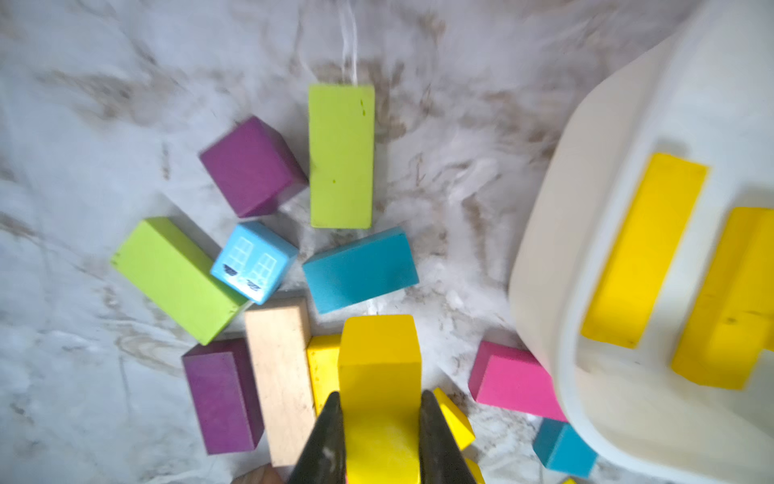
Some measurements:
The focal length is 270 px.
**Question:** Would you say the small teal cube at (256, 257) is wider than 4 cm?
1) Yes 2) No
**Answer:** 2) No

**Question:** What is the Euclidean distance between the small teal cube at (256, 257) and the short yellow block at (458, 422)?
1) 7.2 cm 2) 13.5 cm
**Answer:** 2) 13.5 cm

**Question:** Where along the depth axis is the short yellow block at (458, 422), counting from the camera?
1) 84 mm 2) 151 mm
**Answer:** 2) 151 mm

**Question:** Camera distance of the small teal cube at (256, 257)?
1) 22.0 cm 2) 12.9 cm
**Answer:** 2) 12.9 cm

